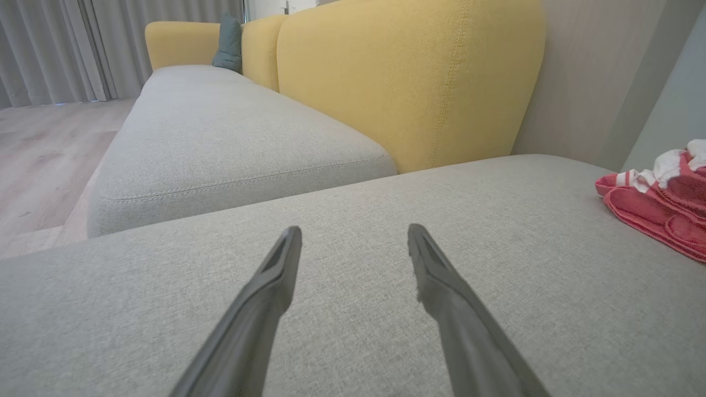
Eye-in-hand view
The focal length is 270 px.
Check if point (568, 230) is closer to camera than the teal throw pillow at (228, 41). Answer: Yes
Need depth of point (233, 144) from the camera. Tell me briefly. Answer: About 19.4 inches from the camera.
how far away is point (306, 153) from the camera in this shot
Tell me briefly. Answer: I'd say 20.1 inches.
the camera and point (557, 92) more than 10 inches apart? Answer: Yes
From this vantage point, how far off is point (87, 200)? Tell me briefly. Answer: 38.1 inches from the camera.
